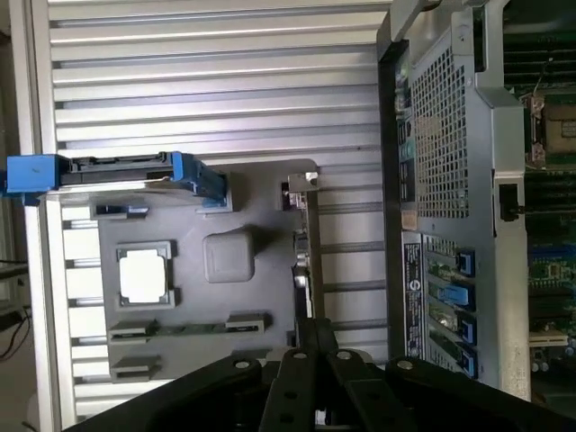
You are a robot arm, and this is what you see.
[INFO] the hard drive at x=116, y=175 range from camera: 19.7 cm
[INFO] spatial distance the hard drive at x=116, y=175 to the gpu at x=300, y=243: 14.3 cm
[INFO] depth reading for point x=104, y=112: 35.3 cm
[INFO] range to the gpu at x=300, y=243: 28.3 cm
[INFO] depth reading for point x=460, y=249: 22.3 cm
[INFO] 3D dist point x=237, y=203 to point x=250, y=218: 1.9 cm
